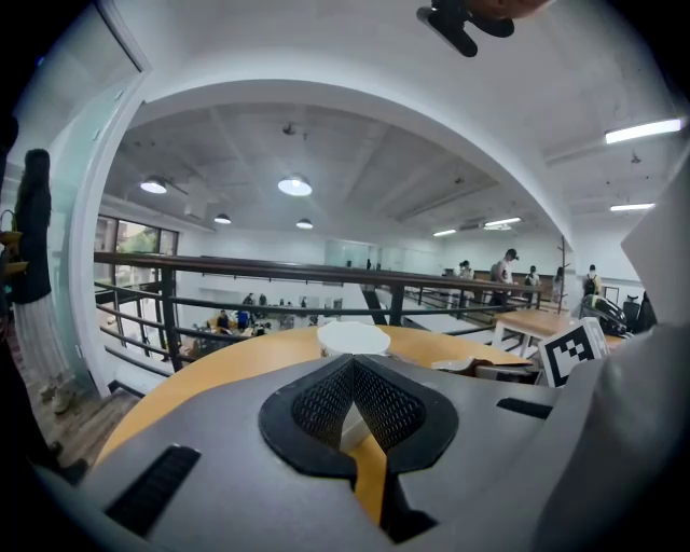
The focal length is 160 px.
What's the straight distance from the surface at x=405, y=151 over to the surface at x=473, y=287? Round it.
Roughly 125in
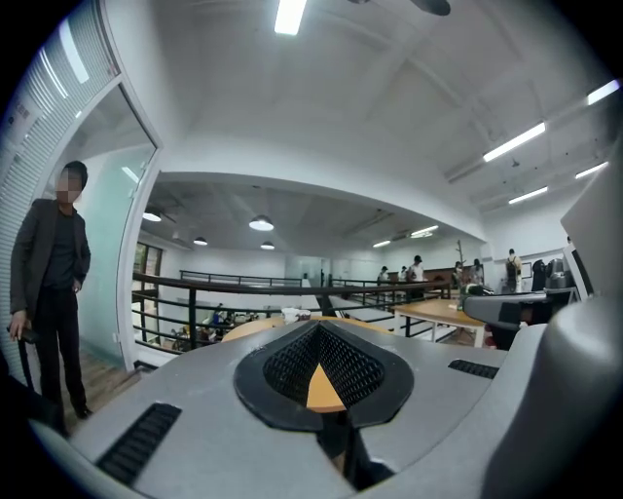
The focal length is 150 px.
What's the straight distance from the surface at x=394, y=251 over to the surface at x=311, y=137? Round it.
Roughly 253in
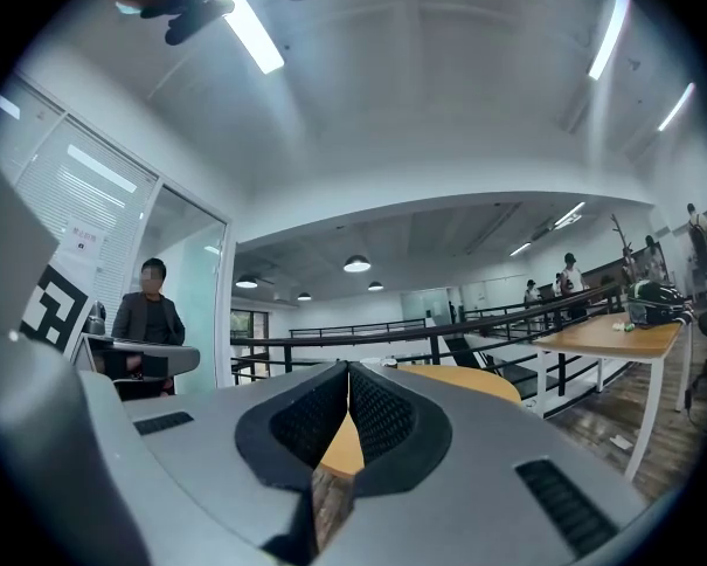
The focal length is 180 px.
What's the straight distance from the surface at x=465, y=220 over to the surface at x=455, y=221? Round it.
Roughly 12in
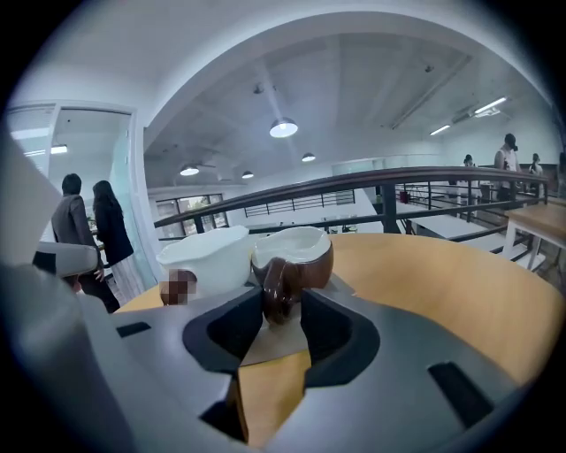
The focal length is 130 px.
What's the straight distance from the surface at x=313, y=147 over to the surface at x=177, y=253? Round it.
Roughly 230in
